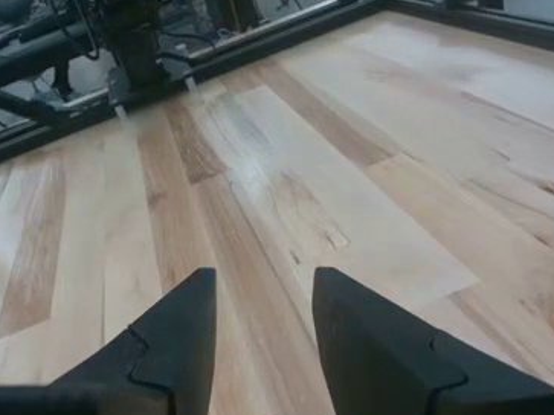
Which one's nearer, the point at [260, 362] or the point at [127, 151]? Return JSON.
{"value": "point at [260, 362]"}

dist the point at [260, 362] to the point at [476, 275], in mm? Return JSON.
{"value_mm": 130}

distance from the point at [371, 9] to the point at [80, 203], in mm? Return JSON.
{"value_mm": 512}

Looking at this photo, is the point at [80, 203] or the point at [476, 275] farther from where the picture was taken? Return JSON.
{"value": "point at [80, 203]"}

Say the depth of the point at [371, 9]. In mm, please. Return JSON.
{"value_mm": 745}

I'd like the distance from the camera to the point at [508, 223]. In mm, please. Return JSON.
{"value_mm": 317}

